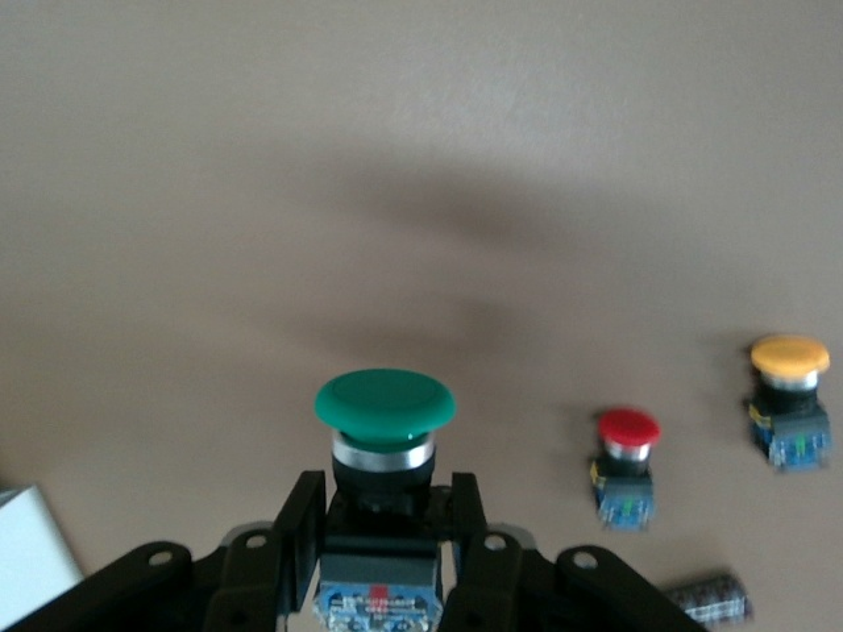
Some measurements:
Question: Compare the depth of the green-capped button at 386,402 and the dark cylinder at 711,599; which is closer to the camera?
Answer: The green-capped button

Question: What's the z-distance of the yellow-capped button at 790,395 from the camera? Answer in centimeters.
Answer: Approx. 31.0 cm

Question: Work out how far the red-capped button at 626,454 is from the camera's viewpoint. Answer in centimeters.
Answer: Approx. 33.2 cm

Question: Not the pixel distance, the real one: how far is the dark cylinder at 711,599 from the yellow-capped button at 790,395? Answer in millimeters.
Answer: Approx. 172 mm

